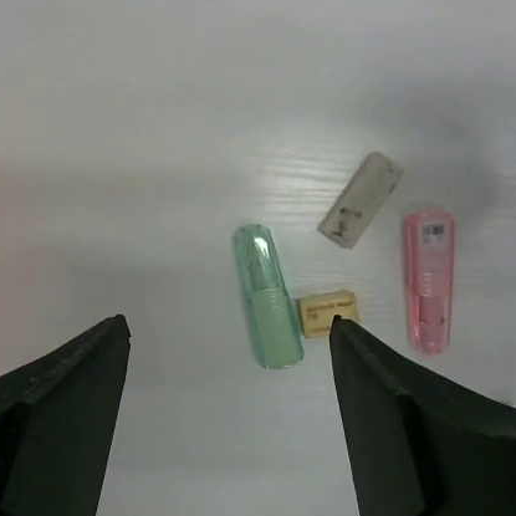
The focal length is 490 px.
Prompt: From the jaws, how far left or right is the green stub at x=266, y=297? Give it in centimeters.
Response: Right: 1.7 cm.

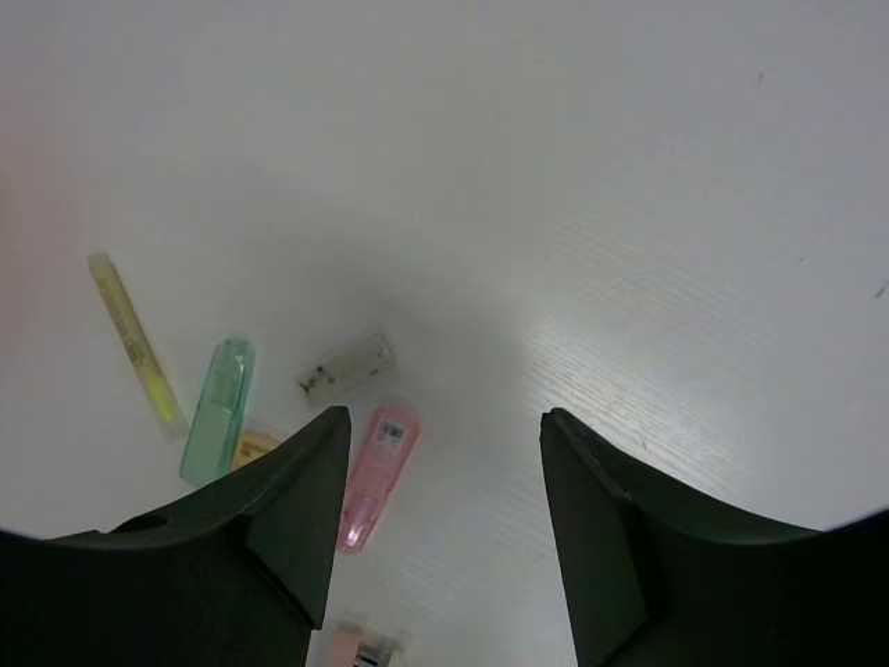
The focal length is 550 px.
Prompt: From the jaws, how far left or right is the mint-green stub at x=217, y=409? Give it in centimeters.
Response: Left: 13.0 cm.

